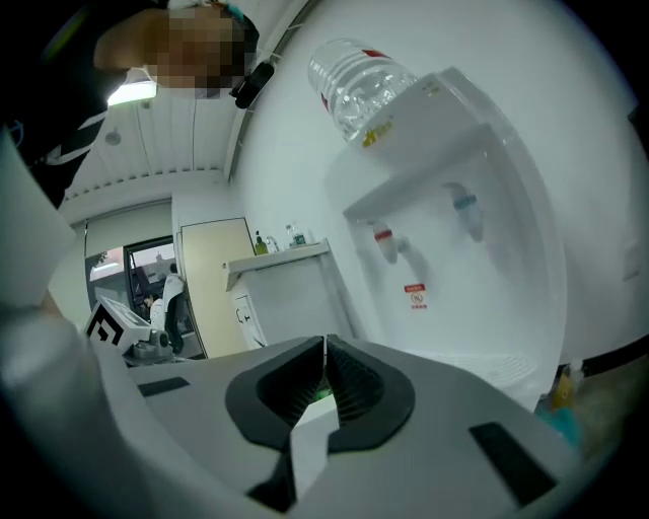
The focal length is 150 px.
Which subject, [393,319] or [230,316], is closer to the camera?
[393,319]

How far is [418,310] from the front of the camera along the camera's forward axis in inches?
8.72

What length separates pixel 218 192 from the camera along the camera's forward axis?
6.699 feet

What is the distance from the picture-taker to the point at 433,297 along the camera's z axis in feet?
0.656

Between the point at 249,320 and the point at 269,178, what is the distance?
1189mm

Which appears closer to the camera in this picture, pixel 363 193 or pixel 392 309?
pixel 363 193

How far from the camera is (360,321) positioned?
76.8cm

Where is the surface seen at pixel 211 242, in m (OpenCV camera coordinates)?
(-1.457, -0.204, 1.686)

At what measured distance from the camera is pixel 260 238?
2.470 feet

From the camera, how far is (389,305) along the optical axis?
25.6 cm

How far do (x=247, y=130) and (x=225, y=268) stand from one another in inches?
80.81

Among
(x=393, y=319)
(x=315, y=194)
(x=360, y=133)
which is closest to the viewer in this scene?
(x=360, y=133)

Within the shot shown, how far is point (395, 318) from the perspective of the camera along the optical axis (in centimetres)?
25.2

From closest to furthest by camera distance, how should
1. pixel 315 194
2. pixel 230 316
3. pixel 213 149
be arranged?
pixel 315 194, pixel 230 316, pixel 213 149

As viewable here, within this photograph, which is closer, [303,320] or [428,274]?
[428,274]

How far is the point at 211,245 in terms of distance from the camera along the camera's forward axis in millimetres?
1670

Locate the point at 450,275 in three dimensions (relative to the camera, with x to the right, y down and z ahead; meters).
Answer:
(0.172, 0.023, 0.177)

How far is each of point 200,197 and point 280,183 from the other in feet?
5.755

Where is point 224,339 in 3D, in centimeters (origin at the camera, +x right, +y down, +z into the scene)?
(-106.8, 85.0, 133.9)

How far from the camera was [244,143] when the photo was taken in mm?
1639

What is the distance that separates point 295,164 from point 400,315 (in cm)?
104.9

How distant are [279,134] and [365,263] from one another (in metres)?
1.331

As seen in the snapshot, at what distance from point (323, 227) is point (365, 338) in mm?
647
